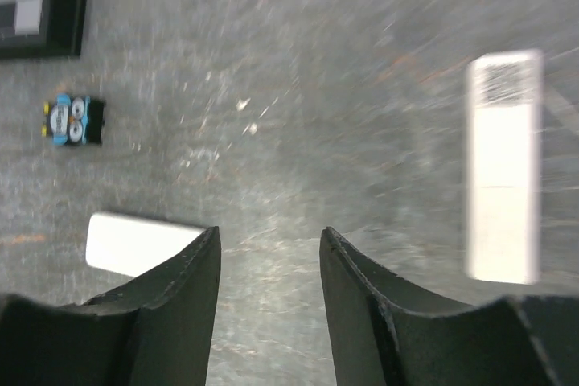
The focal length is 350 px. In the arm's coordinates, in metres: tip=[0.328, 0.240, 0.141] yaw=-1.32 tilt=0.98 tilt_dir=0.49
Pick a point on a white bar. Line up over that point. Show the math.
White bar: at (504, 92)
Where the gripper would land: (330, 223)
Gap right in the picture ≈ 0.118 m
Gap up in the picture ≈ 0.086 m
Picture right, in the arm's axes = (cos(yaw), sin(yaw)) = (cos(-1.32), sin(-1.32)) = (0.248, -0.969)
Picture up, in the arm's axes = (-sin(yaw), cos(yaw)) = (0.969, 0.248)
Move = gap right × picture right + gap up × picture up = 0.118 × (0.248, -0.969) + 0.086 × (0.969, 0.248) = (0.113, -0.093) m
Target = tip + move = (0.328, 0.240) + (0.113, -0.093) = (0.441, 0.147) m
Distance to move = √(0.113² + (-0.093)²) = 0.146 m
Lined up already (within 0.02 m)? 0.146 ≥ 0.02, so no
